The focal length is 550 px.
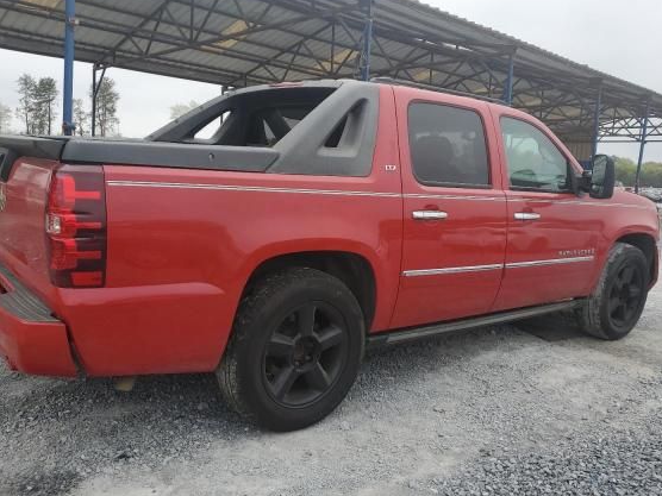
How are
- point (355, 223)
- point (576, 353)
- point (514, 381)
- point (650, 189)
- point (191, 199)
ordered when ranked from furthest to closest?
point (650, 189) → point (576, 353) → point (514, 381) → point (355, 223) → point (191, 199)

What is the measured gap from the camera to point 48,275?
7.11ft

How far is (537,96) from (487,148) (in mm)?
20447

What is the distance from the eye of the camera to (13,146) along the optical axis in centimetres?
249

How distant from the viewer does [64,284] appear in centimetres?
210

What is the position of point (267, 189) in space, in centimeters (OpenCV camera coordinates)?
(-29, -26, 247)

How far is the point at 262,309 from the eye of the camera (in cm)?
254

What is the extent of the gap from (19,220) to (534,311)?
338 centimetres

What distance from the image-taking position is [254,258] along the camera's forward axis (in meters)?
2.45

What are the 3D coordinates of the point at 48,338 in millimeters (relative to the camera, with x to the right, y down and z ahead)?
(-1098, 351, 2107)

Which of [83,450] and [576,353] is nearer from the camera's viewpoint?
[83,450]

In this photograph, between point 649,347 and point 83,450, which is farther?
point 649,347

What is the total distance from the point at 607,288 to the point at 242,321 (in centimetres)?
334

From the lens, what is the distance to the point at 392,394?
3.30 m

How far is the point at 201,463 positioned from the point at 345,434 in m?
0.73

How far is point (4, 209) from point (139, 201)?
1.07m

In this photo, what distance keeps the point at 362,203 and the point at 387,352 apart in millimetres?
1615

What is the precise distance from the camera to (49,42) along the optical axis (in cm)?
1357

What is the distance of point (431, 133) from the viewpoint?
3.28 meters

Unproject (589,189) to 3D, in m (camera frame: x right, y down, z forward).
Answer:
(1.97, -0.44, 4.19)

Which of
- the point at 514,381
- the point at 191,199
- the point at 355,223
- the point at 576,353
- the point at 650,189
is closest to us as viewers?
the point at 191,199

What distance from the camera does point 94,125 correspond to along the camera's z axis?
1465 cm

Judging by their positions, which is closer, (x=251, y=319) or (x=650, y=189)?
(x=251, y=319)
